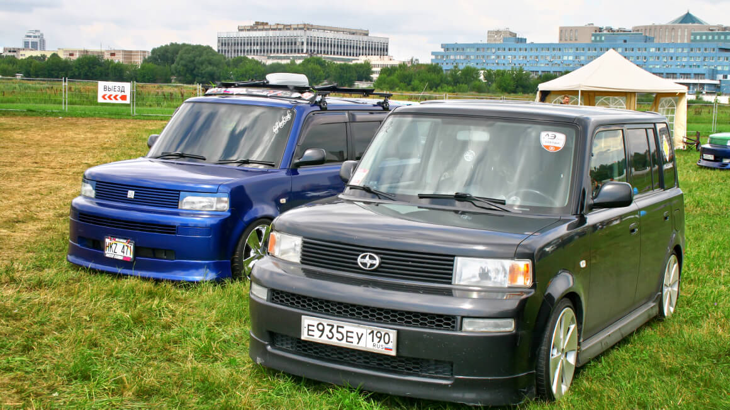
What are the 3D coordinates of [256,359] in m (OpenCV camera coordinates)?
(-0.64, 0.90, 4.73)

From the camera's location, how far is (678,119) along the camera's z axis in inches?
1174

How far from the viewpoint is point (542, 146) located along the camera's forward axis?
503 cm

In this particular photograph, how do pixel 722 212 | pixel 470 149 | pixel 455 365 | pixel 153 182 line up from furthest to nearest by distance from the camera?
pixel 722 212 > pixel 153 182 > pixel 470 149 > pixel 455 365

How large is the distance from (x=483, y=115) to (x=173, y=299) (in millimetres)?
2985

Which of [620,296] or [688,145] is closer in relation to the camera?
[620,296]

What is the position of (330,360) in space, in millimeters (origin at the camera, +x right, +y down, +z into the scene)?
(-191, 851, 4418)

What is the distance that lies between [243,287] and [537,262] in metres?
3.32

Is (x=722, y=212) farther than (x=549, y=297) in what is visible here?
Yes

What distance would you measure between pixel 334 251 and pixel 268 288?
456 millimetres

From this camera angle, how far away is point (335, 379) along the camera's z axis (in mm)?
4387

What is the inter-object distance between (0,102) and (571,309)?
4005 centimetres

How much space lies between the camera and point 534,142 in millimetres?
5043

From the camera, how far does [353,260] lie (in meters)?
4.36

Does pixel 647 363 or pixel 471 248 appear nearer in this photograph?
pixel 471 248

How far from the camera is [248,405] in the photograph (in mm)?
4387

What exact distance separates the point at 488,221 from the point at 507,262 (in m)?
0.45

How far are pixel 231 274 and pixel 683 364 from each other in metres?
3.79

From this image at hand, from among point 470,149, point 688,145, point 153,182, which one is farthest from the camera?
point 688,145

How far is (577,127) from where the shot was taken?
5090 millimetres

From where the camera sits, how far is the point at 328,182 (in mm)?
8312

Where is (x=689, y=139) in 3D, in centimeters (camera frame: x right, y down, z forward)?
(1176, -236, 2930)

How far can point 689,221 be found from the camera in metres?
11.7
